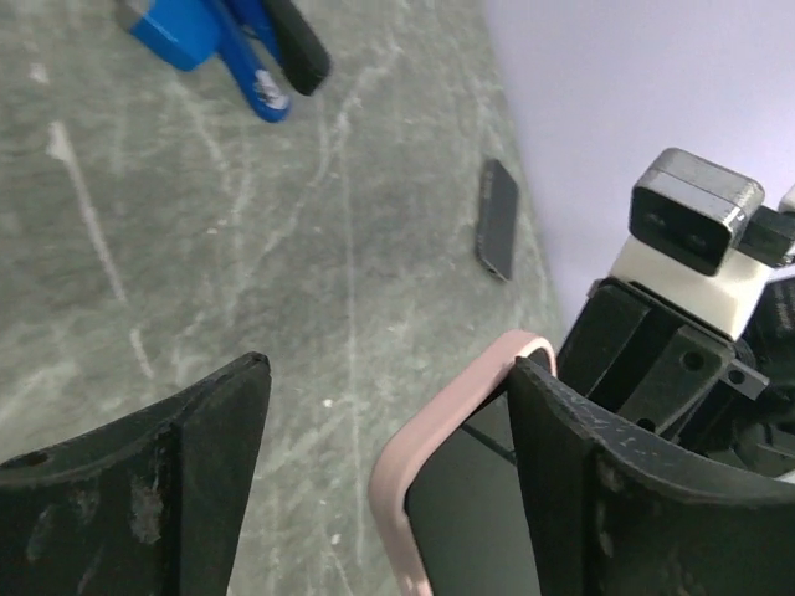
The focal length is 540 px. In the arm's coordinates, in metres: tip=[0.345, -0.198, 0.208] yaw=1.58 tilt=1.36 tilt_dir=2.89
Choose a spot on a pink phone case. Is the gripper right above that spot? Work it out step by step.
Pink phone case: at (449, 409)
Spot straight below the gripper: (94, 417)
Gap right in the image: about 0.009 m
Gap up in the image: about -0.013 m
Image right, in the arm's axes = (cos(yaw), sin(yaw)) = (cos(1.58), sin(1.58)) = (-0.009, 1.000)
Image up, in the arm's axes = (-sin(yaw), cos(yaw)) = (-1.000, -0.009)
Move = gap right * image right + gap up * image up = 0.009 * (-0.009, 1.000) + (-0.013) * (-1.000, -0.009) = (0.013, 0.009) m
New position = tip + move = (0.345, -0.198) + (0.013, 0.009) = (0.358, -0.189) m
Length of the move = sqrt(0.013^2 + 0.009^2) = 0.016 m
Lined up (within 0.02 m)? 0.016 < 0.02, so yes
